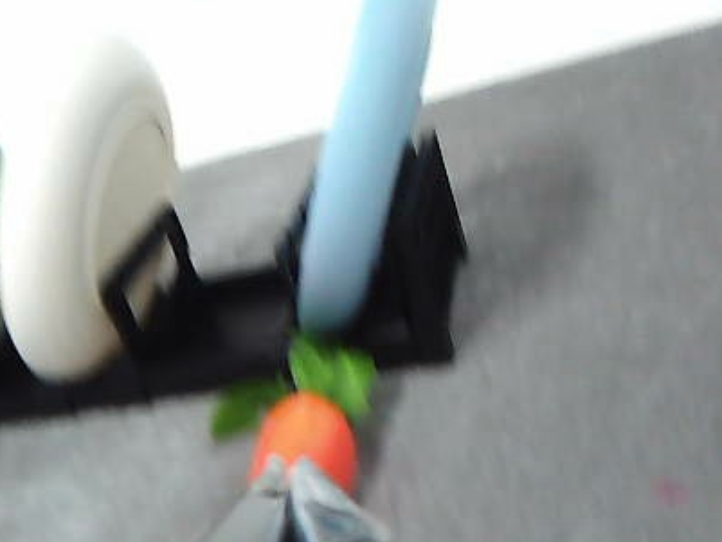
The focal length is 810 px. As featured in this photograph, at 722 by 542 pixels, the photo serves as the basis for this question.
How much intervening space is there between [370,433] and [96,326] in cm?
16.7

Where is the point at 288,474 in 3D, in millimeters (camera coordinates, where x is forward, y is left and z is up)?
(123, 11, -31)

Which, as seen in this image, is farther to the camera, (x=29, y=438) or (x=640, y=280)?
(x=29, y=438)

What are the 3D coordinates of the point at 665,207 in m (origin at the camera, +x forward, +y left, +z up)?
(0.472, -0.167, 0.034)

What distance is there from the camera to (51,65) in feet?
1.26

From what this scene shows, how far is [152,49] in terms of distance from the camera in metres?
0.80

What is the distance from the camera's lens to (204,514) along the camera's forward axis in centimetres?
36.0

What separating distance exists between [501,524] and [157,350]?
0.838ft

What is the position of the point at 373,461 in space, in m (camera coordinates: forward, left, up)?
(0.357, -0.006, -0.085)

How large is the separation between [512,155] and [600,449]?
0.32 m

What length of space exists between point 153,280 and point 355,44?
22.9 centimetres

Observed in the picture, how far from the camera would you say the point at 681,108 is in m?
0.58

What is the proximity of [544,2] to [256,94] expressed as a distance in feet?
0.90

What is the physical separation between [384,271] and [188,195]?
16.48 inches

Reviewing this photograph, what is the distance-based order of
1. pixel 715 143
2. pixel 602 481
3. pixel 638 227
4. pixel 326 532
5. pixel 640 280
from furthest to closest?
pixel 715 143 → pixel 638 227 → pixel 640 280 → pixel 602 481 → pixel 326 532

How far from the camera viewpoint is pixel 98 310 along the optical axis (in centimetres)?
43.2

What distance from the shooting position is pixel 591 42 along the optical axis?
0.74m

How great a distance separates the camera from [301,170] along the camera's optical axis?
2.376 ft

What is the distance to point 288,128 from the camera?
32.15 inches

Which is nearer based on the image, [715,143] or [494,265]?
[494,265]

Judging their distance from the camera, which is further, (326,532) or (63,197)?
(63,197)

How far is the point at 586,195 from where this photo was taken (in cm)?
51.6

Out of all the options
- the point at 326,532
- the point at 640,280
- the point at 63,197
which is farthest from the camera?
the point at 640,280
